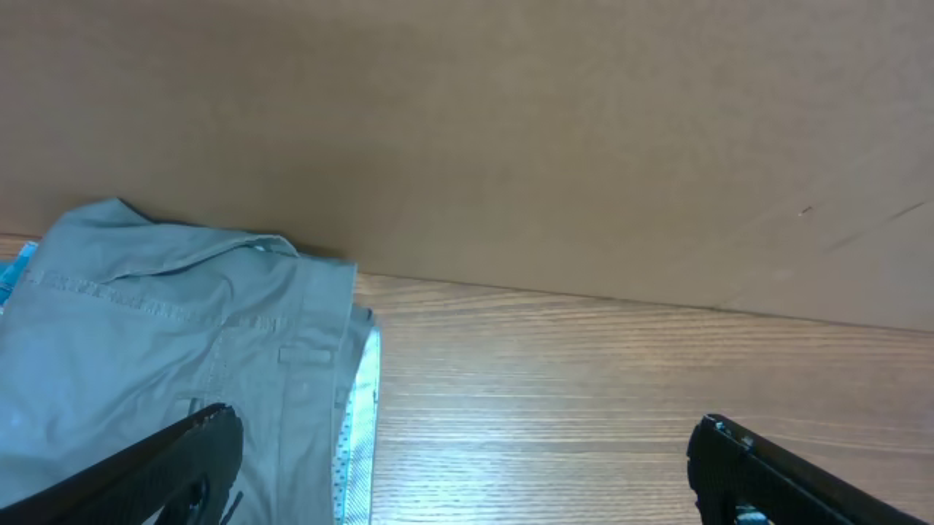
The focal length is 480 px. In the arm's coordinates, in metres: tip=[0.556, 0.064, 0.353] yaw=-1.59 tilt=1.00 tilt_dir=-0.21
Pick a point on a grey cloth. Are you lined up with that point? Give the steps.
Grey cloth: pixel (172, 318)
Where the gripper would land if lowered straight down: (344, 505)
Offset right in the picture ≈ -0.148 m
Offset up in the picture ≈ 0.121 m
Picture right, in the arm's axes = (cos(yaw), sin(yaw)) = (cos(-1.59), sin(-1.59)) = (-0.019, -1.000)
Picture up, in the arm's axes = (-sin(yaw), cos(yaw)) = (1.000, -0.019)
Move = offset right · picture right + offset up · picture up = -0.148 · (-0.019, -1.000) + 0.121 · (1.000, -0.019) = (0.124, 0.146) m
Target = tip + move = (0.556, 0.064) + (0.124, 0.146) = (0.680, 0.210) m
Distance to move = √(0.124² + 0.146²) = 0.192 m
Lined up (within 0.02 m)? 0.192 ≥ 0.02, so no
